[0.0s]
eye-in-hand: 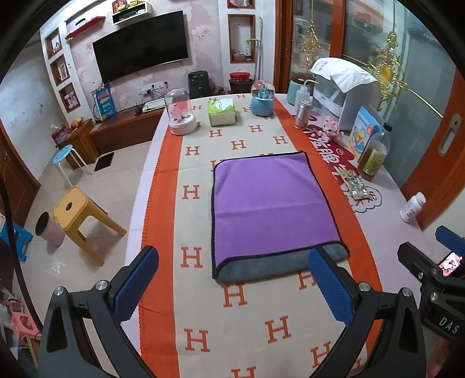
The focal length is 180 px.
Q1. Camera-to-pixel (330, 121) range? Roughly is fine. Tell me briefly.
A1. Close to 21 inches.

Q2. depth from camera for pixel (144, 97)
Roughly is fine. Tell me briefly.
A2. 71 inches, roughly.

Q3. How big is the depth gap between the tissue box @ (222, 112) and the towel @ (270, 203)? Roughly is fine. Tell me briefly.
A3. Just about 7 inches.

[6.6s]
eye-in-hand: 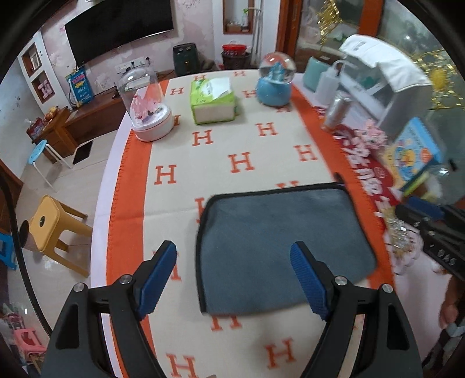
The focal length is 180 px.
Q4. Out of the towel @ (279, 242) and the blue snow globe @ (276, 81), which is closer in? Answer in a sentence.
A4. It looks like the towel is nearer.

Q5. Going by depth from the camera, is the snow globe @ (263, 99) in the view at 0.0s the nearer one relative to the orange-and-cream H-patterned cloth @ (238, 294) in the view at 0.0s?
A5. nope

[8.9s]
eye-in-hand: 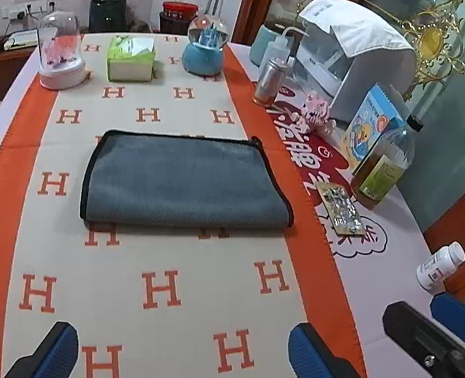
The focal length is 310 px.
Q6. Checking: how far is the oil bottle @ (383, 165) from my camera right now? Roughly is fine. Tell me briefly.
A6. Roughly 20 inches from the viewpoint.

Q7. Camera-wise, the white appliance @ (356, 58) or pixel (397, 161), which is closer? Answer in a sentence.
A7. Pixel (397, 161) is nearer.

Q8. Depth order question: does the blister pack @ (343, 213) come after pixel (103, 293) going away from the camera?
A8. yep

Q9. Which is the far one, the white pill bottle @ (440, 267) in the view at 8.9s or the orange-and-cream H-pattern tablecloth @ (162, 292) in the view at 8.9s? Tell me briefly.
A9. The white pill bottle, I'd say.

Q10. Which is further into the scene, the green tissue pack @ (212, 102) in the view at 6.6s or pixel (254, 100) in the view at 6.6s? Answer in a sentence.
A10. Pixel (254, 100) in the view at 6.6s is more distant.

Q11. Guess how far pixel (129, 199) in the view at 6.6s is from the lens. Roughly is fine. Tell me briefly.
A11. Estimated at 12 inches.

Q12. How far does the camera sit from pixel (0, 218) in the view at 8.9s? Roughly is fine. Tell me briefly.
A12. Roughly 13 inches from the viewpoint.

